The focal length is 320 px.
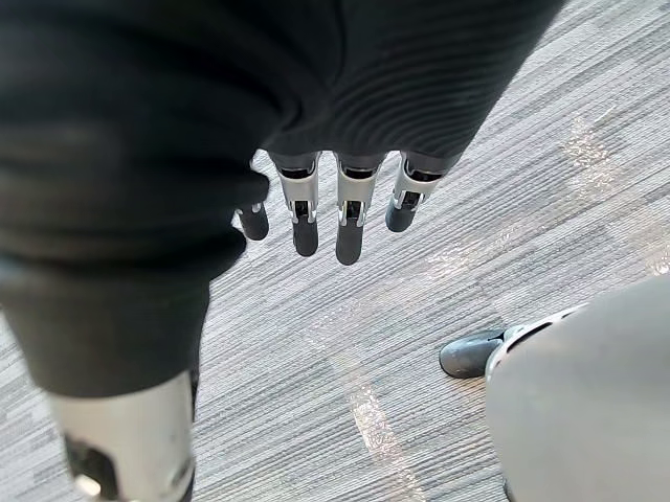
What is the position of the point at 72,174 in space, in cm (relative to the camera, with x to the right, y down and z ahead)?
(-2.6, -0.9, 3.3)

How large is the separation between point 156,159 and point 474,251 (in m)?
0.578

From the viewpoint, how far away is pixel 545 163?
0.537 metres

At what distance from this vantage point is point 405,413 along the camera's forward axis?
535 millimetres

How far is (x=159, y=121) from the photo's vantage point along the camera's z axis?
1.47 inches

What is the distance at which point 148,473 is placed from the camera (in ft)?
0.165

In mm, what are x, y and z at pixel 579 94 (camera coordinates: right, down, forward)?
(433, -289, 538)

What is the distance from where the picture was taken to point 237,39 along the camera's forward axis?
37 mm

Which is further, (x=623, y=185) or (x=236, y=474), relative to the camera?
(x=236, y=474)

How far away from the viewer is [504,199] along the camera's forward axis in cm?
54.6

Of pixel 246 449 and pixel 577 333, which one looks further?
pixel 246 449

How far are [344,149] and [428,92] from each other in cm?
2.2

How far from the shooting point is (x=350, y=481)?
54.6 centimetres

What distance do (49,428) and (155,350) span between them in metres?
1.111

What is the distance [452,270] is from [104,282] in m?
0.568

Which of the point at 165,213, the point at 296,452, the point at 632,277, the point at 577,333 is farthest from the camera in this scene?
the point at 296,452

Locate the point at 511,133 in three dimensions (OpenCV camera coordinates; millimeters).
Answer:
(328, -230, 562)

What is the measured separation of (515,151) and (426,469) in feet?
1.836

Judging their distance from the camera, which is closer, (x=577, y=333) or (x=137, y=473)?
(x=137, y=473)

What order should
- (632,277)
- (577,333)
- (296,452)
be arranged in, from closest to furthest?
(577,333) < (632,277) < (296,452)

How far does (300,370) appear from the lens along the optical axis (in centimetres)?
60.5

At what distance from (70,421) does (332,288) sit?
56.9 centimetres

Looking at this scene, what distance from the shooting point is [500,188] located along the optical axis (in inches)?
21.72
